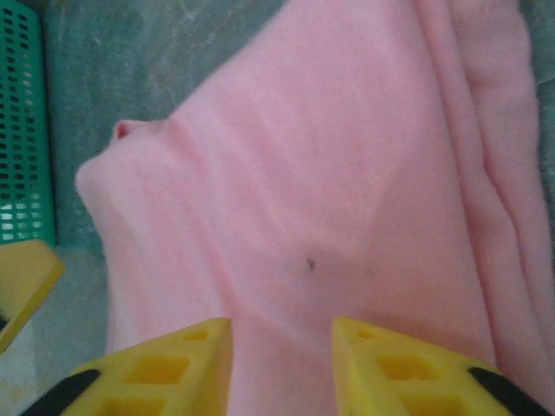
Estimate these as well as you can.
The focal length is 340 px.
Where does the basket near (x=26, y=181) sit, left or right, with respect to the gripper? Compared with the jaws, the basket near (x=26, y=181) is off to the left.
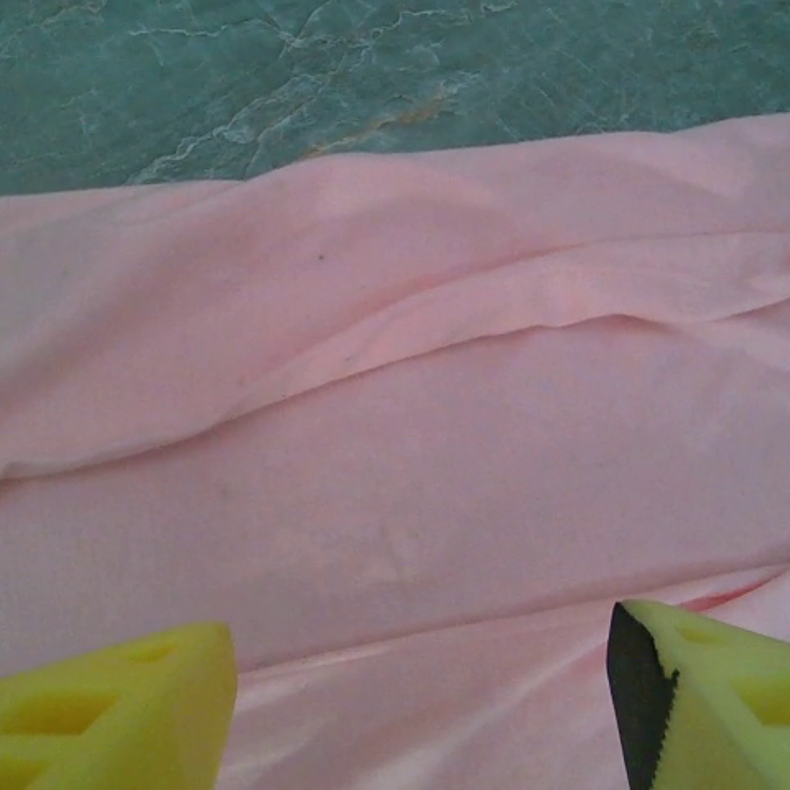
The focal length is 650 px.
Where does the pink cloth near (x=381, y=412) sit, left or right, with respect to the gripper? Compared with the jaws, the pink cloth near (x=381, y=412) is off to the left.
